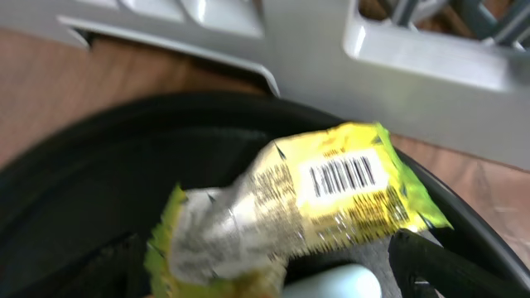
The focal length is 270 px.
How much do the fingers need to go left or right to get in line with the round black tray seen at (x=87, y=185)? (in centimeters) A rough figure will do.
Left 11 cm.

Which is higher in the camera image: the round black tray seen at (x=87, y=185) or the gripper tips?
The round black tray seen at (x=87, y=185).

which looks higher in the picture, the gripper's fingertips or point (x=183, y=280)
The gripper's fingertips.

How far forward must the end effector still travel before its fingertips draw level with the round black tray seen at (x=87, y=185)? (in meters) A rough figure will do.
Approximately 0.07 m.

